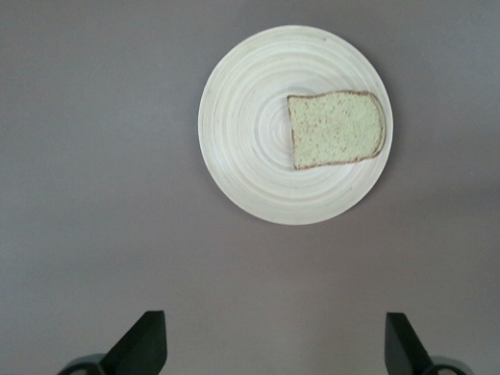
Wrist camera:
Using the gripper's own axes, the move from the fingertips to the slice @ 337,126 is 6.7 cm to the right, 12.8 cm up and 40.6 cm forward.
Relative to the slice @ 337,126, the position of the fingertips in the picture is lower.
